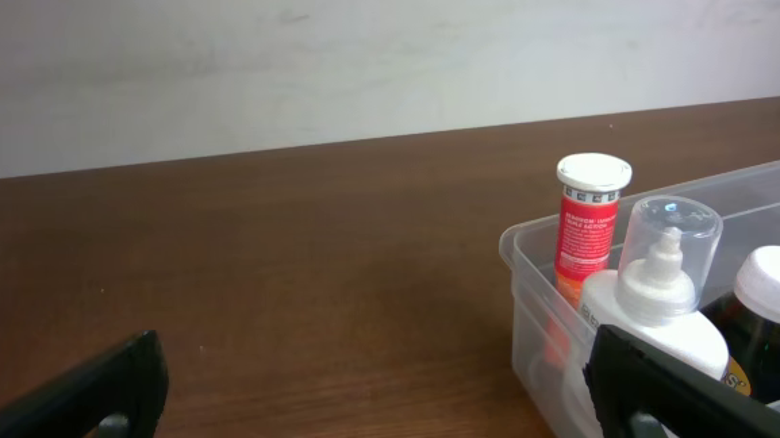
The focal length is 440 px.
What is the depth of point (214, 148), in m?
0.607
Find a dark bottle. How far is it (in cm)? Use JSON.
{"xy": [760, 315], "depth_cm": 18.8}
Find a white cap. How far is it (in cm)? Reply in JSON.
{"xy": [775, 275], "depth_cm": 18.3}
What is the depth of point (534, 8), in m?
0.560
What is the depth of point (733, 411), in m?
0.060
